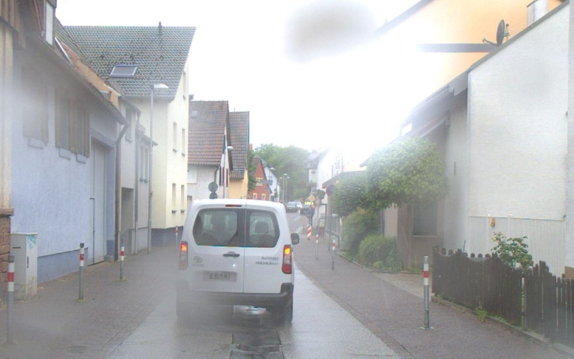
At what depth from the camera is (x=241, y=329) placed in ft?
38.8

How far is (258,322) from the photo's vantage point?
1186 cm

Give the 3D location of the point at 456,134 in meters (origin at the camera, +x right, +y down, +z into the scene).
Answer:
(5.22, -1.31, 26.15)

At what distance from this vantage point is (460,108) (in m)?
25.9

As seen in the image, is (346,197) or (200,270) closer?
(200,270)

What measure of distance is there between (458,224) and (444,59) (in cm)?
1441

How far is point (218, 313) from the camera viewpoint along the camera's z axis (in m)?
11.8

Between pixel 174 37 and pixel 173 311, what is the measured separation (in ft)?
107

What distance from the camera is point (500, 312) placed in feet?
38.9

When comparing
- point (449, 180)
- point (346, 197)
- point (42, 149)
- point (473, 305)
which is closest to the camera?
point (473, 305)

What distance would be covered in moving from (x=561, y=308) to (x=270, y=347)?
341cm

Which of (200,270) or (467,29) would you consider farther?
(467,29)

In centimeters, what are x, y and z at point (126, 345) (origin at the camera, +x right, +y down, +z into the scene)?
(-187, 185, 967)

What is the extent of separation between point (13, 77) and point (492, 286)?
7854 millimetres

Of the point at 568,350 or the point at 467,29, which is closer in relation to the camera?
the point at 568,350

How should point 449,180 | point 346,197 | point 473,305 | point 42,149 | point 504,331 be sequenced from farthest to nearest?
point 346,197 → point 449,180 → point 42,149 → point 473,305 → point 504,331

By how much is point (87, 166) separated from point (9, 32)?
31.7 ft

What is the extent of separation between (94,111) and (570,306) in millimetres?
16294

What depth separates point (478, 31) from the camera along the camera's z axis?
38528 millimetres

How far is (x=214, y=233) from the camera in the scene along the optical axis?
1195cm

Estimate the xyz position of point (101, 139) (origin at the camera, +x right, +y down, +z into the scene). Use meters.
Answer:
(-5.41, -1.11, 24.26)

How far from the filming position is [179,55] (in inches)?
1649

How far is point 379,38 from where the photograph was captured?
127 ft
